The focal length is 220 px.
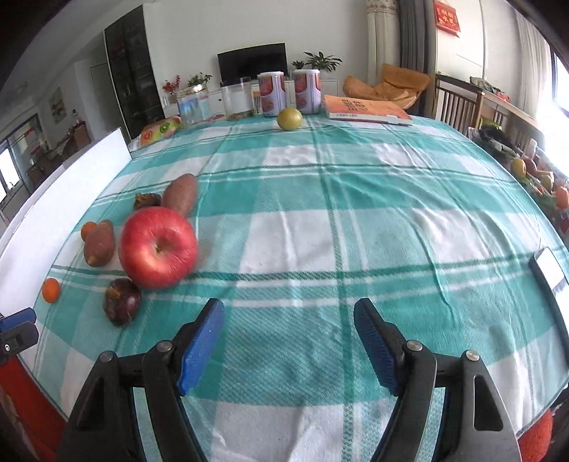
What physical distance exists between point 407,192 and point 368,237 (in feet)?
0.33

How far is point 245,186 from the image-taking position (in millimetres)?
263

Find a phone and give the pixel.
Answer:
(549, 268)

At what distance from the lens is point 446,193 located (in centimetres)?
22.7

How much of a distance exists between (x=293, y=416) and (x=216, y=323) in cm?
7.2

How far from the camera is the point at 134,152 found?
47.4 centimetres

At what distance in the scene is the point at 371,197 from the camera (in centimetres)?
22.7

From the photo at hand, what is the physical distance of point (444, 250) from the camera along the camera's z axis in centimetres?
16.8

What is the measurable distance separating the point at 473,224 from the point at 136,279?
341 mm

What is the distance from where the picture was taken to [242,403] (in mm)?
105

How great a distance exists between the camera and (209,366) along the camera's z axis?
0.401ft

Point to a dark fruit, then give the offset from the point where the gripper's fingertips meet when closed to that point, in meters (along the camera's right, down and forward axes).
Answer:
[122,301], offset (-0.135, 0.010, 0.006)

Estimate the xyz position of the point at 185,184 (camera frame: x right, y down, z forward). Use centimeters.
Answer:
(-11.6, -6.8, 22.3)

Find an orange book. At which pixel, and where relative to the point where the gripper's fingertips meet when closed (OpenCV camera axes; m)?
[366, 108], offset (0.190, -0.364, 0.301)

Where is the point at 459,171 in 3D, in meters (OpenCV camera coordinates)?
(0.287, -0.122, 0.267)

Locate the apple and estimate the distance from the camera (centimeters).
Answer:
(158, 247), 14.3 centimeters

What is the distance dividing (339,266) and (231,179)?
19.0 centimetres

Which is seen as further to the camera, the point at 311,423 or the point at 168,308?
the point at 168,308

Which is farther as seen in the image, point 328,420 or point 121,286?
point 121,286

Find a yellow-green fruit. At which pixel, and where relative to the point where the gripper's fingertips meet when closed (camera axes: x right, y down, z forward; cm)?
[290, 118], offset (0.4, -27.8, 24.2)

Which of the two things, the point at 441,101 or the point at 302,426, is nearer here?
the point at 302,426

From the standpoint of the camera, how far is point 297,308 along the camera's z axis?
149 mm
